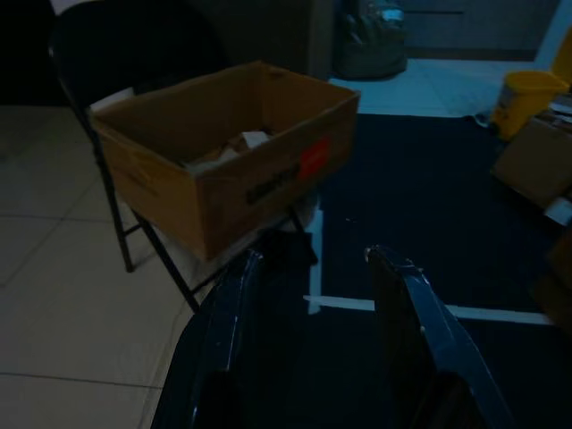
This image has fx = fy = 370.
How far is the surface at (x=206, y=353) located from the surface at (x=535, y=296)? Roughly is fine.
About 117 cm
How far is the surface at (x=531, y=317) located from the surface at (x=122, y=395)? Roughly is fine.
About 103 cm
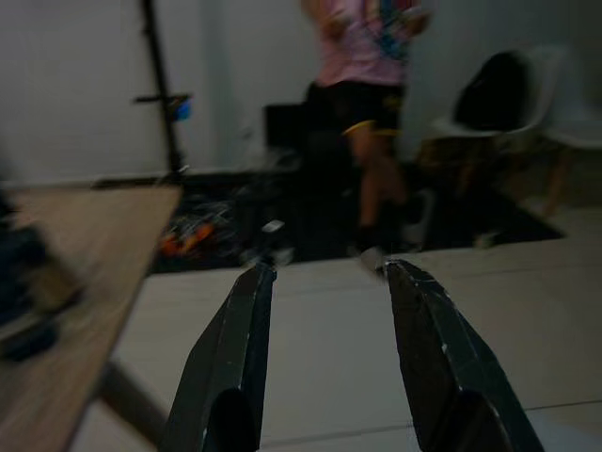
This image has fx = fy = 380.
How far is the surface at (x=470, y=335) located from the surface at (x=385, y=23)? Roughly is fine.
About 140 cm
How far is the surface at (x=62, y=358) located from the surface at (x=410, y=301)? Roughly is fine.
About 28 cm
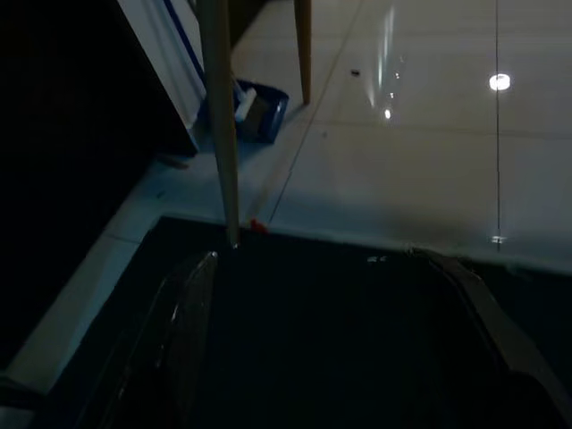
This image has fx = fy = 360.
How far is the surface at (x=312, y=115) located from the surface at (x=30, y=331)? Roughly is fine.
About 100 cm
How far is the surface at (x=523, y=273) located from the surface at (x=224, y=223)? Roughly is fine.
About 72 cm
